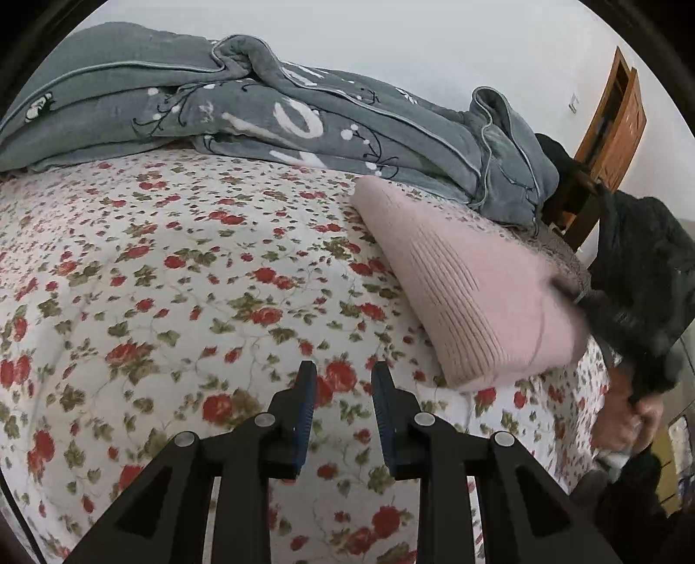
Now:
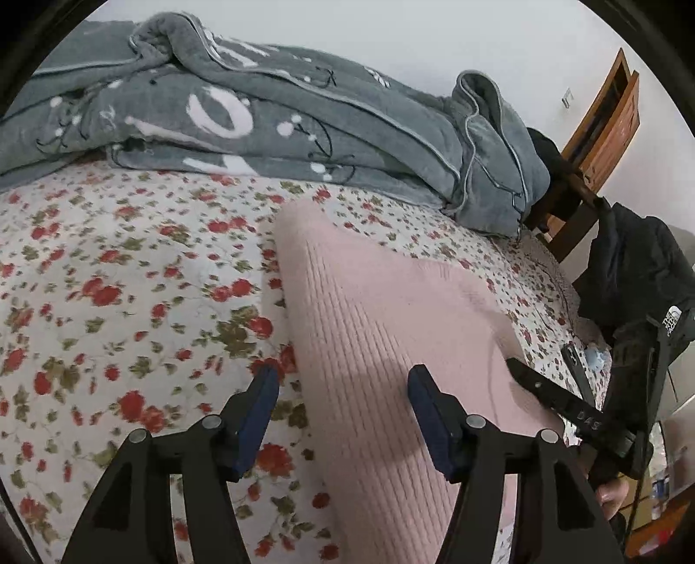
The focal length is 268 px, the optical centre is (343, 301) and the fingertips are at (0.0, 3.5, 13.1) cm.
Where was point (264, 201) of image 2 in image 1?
[336, 185]
